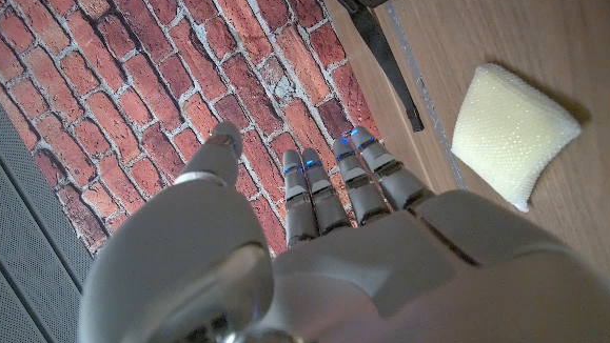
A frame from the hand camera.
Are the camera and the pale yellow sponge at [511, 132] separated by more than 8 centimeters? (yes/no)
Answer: yes
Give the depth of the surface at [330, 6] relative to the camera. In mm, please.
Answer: 498 millimeters
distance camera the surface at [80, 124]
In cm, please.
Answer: 59.4 centimeters
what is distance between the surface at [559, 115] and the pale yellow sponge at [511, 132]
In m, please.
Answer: 0.029 meters
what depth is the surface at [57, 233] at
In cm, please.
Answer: 120.1 centimeters
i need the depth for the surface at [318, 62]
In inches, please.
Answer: 21.9 inches
